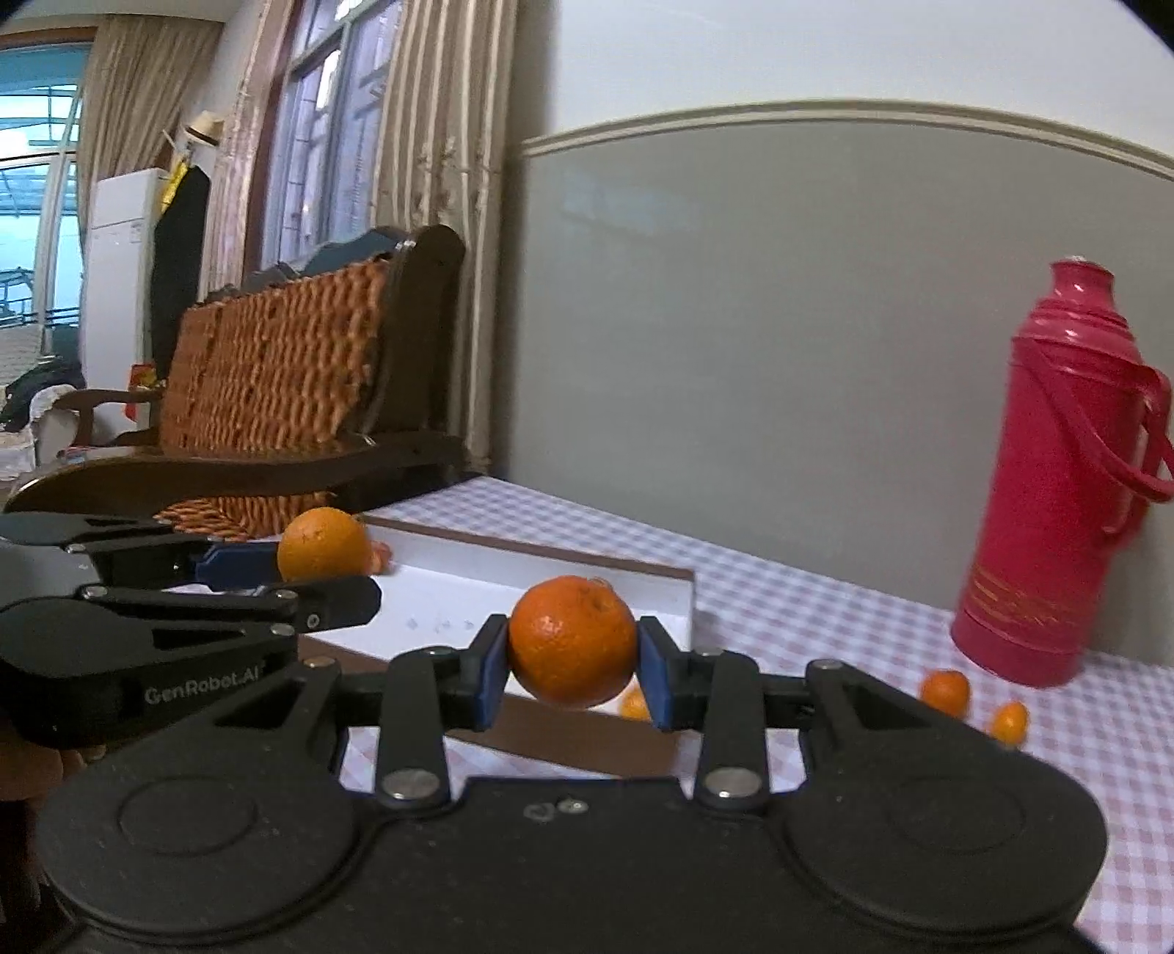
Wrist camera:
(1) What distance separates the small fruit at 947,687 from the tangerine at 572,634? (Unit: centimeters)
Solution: About 34.3 centimeters.
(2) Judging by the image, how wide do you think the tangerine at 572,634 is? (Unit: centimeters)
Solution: 3.0 centimeters wide.
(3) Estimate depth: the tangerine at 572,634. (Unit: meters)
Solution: It's roughly 0.122 meters from the lens.
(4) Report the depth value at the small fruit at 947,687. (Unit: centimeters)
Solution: Maybe 30.8 centimeters.
